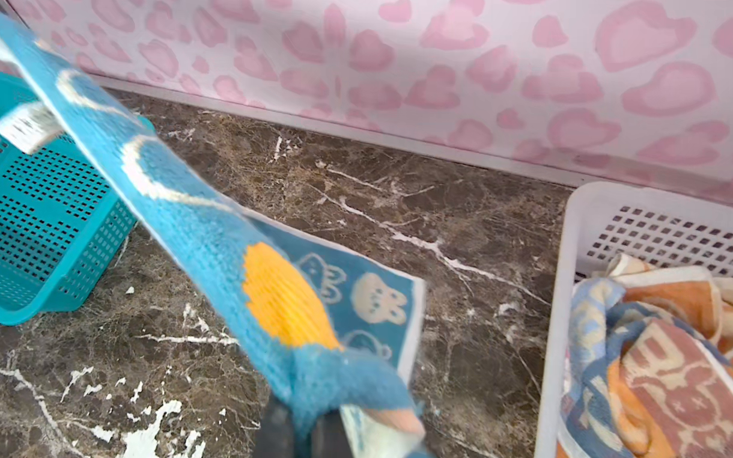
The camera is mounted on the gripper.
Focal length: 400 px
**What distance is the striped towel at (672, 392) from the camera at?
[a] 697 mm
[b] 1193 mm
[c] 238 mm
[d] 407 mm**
[d]

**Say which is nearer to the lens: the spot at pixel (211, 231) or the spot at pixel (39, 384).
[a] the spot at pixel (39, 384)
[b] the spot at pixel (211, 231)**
[b]

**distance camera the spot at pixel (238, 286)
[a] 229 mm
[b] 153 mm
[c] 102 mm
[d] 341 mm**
[c]

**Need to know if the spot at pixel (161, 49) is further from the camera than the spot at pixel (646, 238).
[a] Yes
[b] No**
[a]

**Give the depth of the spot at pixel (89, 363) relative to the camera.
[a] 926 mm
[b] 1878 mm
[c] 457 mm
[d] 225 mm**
[c]

